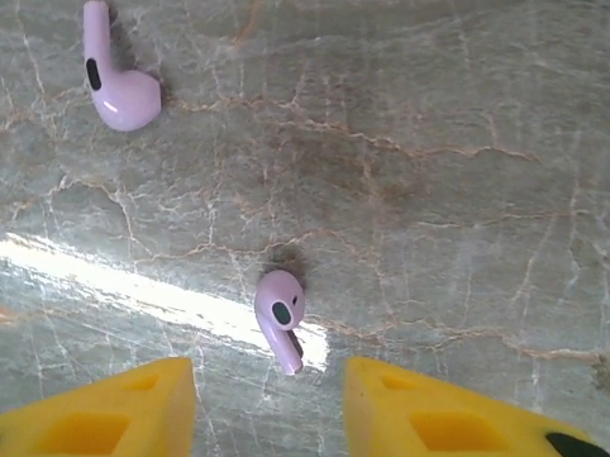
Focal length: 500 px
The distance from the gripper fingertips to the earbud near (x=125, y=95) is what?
I estimate 7.3 centimeters.

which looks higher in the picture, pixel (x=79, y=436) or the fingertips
The fingertips are higher in the picture.

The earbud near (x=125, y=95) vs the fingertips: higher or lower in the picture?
The earbud near (x=125, y=95) is higher in the picture.

